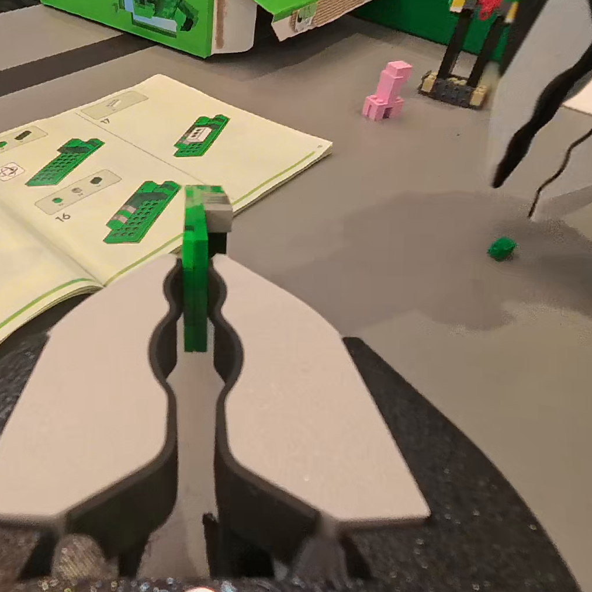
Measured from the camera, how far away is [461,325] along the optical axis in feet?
0.811

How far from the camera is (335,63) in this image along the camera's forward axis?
472 mm

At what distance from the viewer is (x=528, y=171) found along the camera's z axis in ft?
1.201

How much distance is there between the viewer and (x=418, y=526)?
2.69 inches

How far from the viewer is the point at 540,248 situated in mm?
304

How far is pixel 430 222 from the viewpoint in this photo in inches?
12.02

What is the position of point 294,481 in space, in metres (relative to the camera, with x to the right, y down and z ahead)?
(-0.001, 0.027, 0.070)

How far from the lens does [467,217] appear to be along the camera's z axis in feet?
1.031

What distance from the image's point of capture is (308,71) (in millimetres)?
450

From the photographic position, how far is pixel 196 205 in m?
0.153
